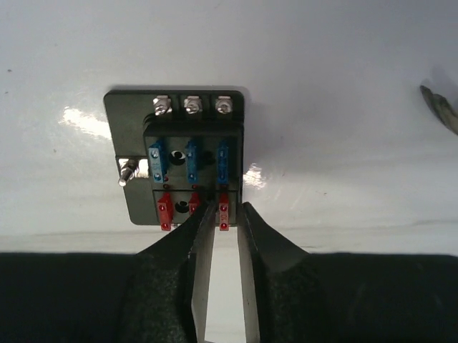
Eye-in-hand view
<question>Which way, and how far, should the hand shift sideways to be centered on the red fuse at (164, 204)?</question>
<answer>left: 0.029 m</answer>
